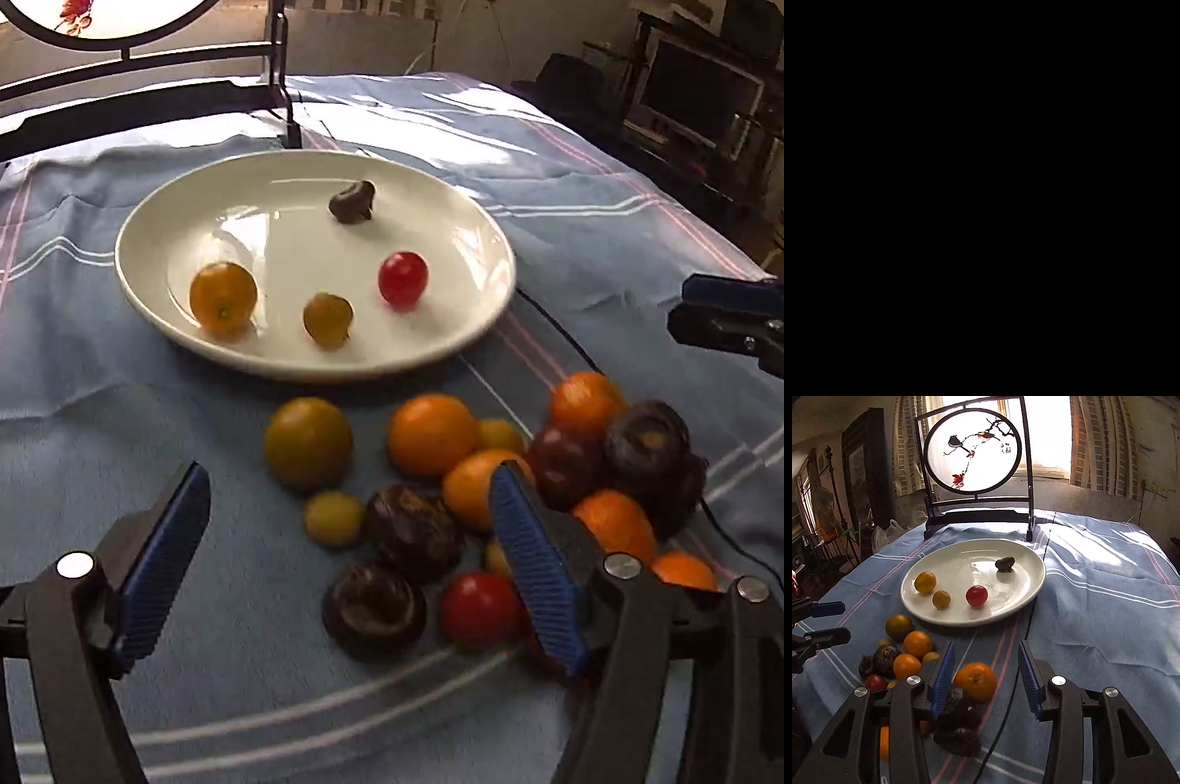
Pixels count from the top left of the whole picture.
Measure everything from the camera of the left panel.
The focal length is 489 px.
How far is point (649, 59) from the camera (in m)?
1.239
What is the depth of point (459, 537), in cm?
17.2
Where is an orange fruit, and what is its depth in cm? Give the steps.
Position in the image: (224, 299)
Edge pixels: (189, 294), (254, 308)
Apparent span = √((254 - 189)² + (308 - 294)²) = 66 px
True span ≈ 3.6 cm
Distance = focal length × true span / apparent span = 489 × 3.6 / 66 = 26.7 cm
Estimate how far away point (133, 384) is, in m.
0.228
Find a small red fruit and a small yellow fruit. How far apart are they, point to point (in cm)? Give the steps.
Small red fruit: pixel (402, 279), depth ≈ 28.3 cm
Small yellow fruit: pixel (329, 319), depth ≈ 25.1 cm
Offset in the image plane ≈ 4.9 cm
Depth offset = 28.3 - 25.1 = 3.2 cm
Straight-line distance = √(offset in the image plane² + depth offset²) = √(4.9² + 3.2²) = 5.9 cm
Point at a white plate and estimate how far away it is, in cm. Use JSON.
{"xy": [458, 341], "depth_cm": 23.6}
